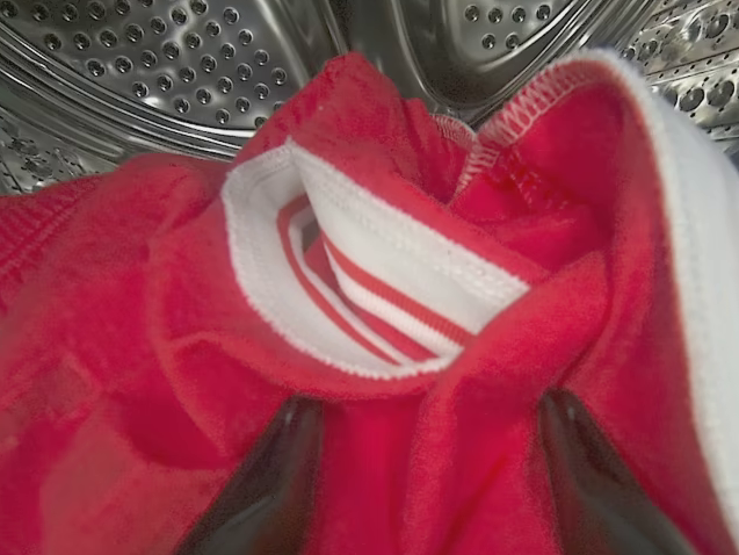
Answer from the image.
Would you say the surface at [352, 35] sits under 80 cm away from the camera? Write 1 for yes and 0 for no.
1
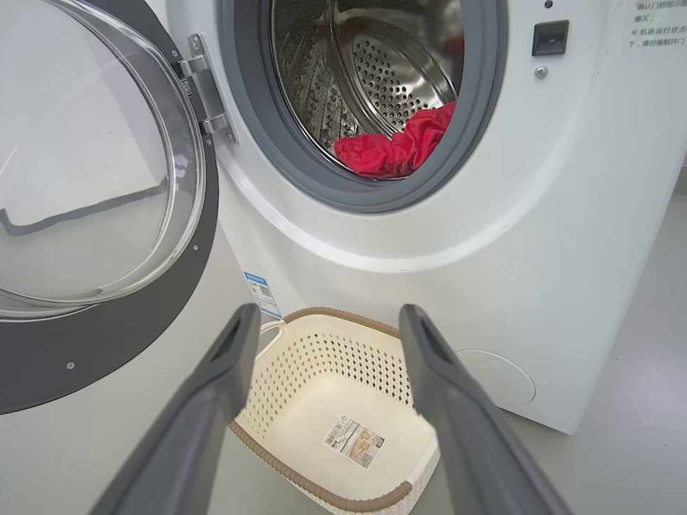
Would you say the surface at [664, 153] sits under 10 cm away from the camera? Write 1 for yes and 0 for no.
0
